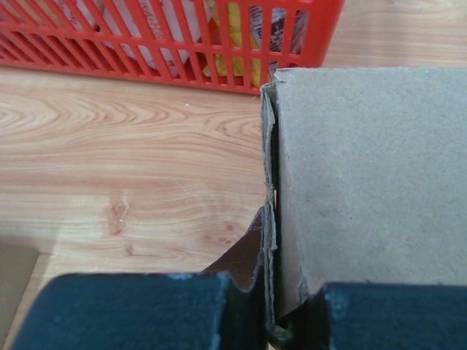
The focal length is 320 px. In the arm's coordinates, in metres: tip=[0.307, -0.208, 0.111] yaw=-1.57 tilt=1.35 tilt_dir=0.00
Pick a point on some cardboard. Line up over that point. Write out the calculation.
Cardboard: pixel (1, 262)
Spot straight below the gripper: (277, 214)
Gap right in the image ≈ -0.180 m
Gap up in the image ≈ -0.012 m
Image right, in the arm's axes = (cos(yaw), sin(yaw)) = (cos(-1.57), sin(-1.57)) = (0.001, -1.000)
Image up, in the arm's axes = (-sin(yaw), cos(yaw)) = (1.000, 0.001)
Move = gap right × image right + gap up × image up = -0.180 × (0.001, -1.000) + (-0.012) × (1.000, 0.001) = (-0.012, 0.180) m
Target = tip + move = (0.307, -0.208) + (-0.012, 0.180) = (0.295, -0.028) m
Distance to move = √((-0.012)² + 0.180²) = 0.180 m
Lined up before moving (within 0.02 m)? 0.180 ≥ 0.02, so no
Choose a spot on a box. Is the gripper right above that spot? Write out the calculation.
Box: pixel (424, 158)
Spot straight below the gripper: (277, 214)
Gap right in the image ≈ 0.034 m
Gap up in the image ≈ -0.013 m, ignoring height (the point only appears above the landing spot because of the viewpoint)
Image right, in the arm's axes = (cos(yaw), sin(yaw)) = (cos(-1.57), sin(-1.57)) = (0.001, -1.000)
Image up, in the arm's axes = (-sin(yaw), cos(yaw)) = (1.000, 0.001)
Move = gap right × image right + gap up × image up = 0.034 × (0.001, -1.000) + (-0.013) × (1.000, 0.001) = (-0.013, -0.034) m
Target = tip + move = (0.307, -0.208) + (-0.013, -0.034) = (0.294, -0.242) m
Distance to move = √((-0.013)² + (-0.034)²) = 0.036 m
Lined up (within 0.02 m)? 0.036 ≥ 0.02, so no
